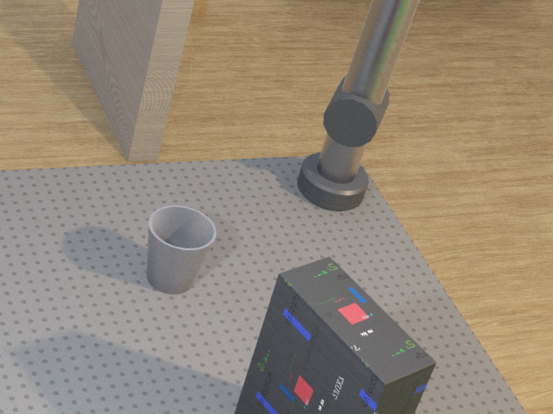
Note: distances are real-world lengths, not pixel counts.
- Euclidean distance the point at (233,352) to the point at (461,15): 271 cm.
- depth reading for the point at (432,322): 170 cm.
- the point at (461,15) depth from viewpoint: 411 cm.
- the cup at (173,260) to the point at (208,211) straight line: 20 cm.
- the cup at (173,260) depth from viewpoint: 158 cm.
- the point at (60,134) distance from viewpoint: 317 cm.
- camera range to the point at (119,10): 313 cm.
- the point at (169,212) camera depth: 162 cm.
